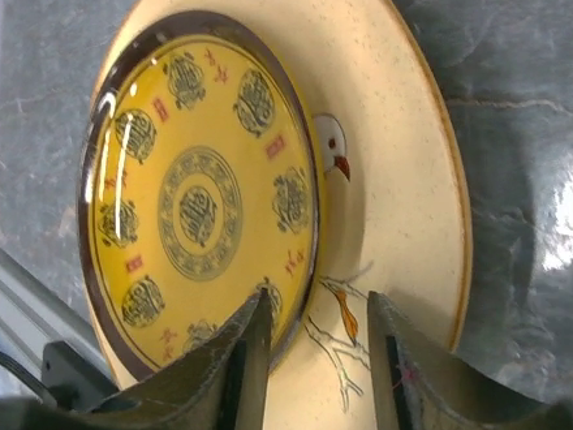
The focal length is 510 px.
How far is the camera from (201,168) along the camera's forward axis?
0.693 ft

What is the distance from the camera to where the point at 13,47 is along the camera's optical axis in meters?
0.389

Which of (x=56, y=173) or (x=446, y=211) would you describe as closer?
(x=446, y=211)

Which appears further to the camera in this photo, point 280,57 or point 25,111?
point 25,111

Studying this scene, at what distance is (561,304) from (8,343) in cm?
40.6

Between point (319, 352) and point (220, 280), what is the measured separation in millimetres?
54

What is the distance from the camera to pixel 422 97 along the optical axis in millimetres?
127

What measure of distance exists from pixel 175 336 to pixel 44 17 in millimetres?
250

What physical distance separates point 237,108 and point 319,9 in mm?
52

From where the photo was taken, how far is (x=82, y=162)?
249 millimetres

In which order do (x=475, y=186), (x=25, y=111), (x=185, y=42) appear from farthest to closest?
1. (x=25, y=111)
2. (x=185, y=42)
3. (x=475, y=186)

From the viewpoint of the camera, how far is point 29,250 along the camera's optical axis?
14.83 inches

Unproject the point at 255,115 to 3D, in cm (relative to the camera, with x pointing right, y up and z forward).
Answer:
(-1.1, 3.6, 18.8)

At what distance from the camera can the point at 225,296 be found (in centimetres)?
20.1

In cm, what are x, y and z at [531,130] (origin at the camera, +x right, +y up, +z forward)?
(6.6, 2.3, 13.4)

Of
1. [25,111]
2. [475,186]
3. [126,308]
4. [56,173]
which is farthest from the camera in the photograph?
[25,111]

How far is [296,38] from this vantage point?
0.170 metres

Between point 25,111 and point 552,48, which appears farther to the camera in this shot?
point 25,111

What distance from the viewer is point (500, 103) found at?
14.0 centimetres

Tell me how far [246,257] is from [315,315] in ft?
0.122

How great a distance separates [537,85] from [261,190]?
98 mm

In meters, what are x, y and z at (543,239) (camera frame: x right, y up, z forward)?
(0.069, -0.006, 0.131)

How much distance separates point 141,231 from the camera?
0.240 metres
